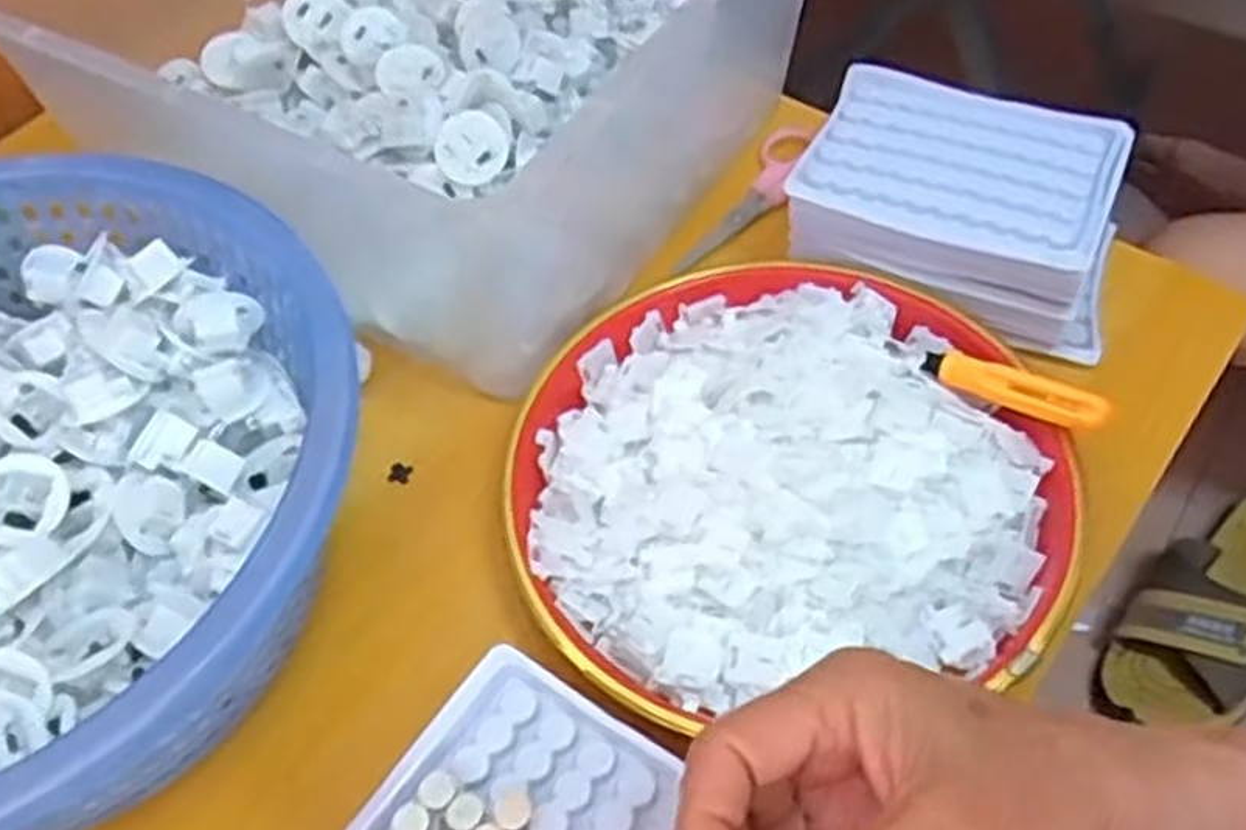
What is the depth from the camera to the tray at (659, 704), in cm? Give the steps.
Edge pixels: (504, 499), (1082, 499)
Actual size parallel to the image plane ≈ 23.1 cm
Apparent size = 1082 − 504 = 578 px
Focal length ≈ 1160 px
Depth = focal length × actual size / apparent size = 1160 × 23.1 / 578 = 46.4 cm
